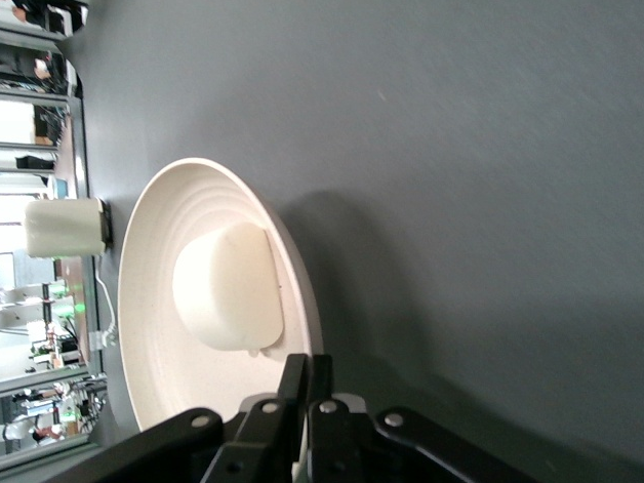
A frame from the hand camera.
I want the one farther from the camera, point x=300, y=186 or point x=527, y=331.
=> point x=300, y=186
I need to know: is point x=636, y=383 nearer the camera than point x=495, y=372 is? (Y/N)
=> Y
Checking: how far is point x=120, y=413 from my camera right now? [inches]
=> 37.1
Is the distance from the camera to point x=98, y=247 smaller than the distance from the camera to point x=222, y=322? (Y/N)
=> N
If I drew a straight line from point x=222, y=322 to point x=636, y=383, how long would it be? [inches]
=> 5.9
